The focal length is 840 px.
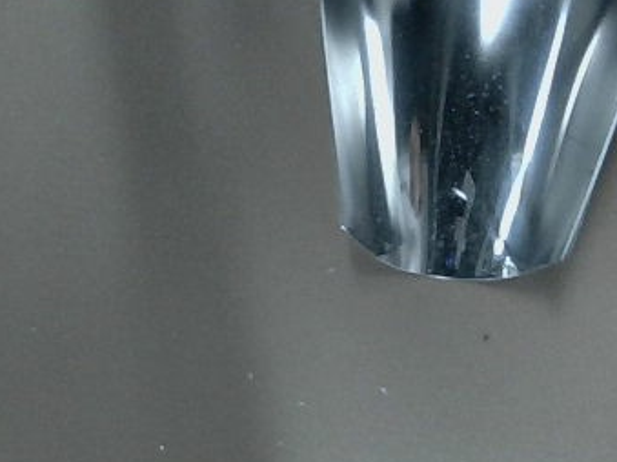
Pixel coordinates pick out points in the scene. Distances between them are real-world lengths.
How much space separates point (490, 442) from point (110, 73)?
17.2 centimetres

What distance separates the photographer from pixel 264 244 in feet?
0.903

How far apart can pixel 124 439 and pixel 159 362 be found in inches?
1.10

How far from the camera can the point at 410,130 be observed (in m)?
0.256

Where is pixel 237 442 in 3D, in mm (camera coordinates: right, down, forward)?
(-23, 70, 277)

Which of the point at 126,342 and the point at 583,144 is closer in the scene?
the point at 583,144

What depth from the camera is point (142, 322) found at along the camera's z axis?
0.915 ft

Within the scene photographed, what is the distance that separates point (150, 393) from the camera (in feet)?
0.917

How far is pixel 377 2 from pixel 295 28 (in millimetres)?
30

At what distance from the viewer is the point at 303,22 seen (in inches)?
10.74

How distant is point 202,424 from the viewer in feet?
0.913

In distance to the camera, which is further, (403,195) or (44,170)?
(44,170)

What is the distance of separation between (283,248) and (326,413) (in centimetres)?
5.6

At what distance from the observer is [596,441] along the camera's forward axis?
0.268 metres

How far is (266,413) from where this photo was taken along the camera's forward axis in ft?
0.907

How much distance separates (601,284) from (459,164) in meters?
0.063

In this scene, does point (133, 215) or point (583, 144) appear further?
point (133, 215)

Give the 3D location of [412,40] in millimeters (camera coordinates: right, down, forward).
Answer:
(31, -57, 254)

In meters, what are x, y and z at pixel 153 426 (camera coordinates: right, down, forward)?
(-0.050, 0.064, 0.280)

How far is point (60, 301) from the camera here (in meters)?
0.281

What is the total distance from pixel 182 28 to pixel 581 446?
0.188 m
